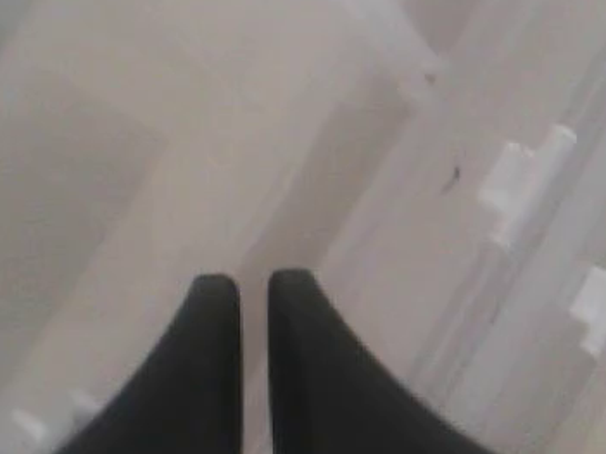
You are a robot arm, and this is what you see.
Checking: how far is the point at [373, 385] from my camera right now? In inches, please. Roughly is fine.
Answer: approximately 3 in
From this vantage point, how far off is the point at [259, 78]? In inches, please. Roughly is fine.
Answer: approximately 6 in
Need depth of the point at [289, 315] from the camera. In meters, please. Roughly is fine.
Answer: approximately 0.10 m
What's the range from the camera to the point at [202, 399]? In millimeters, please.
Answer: approximately 84 mm
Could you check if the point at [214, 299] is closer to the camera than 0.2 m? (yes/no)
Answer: yes
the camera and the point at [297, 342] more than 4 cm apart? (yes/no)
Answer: yes
